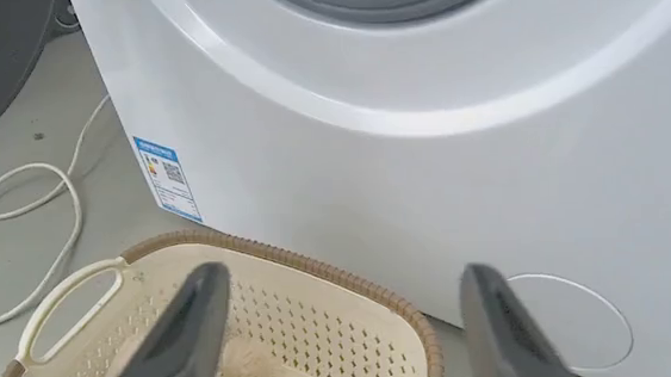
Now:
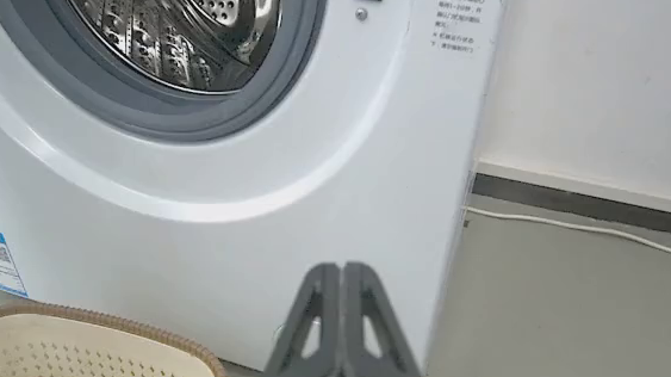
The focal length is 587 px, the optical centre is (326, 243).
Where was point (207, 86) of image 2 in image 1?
out of view
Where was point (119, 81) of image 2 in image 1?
out of view
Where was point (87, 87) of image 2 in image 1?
out of view
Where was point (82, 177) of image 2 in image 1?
[260, 78]
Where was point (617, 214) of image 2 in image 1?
out of view
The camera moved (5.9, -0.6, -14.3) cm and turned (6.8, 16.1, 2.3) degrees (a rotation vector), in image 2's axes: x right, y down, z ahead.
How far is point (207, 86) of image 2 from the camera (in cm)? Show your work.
Match in image 1: out of view, so can't triangulate
Depth ≈ 57.7 cm
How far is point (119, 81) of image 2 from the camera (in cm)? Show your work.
Match in image 1: out of view, so can't triangulate
Depth ≈ 58.4 cm
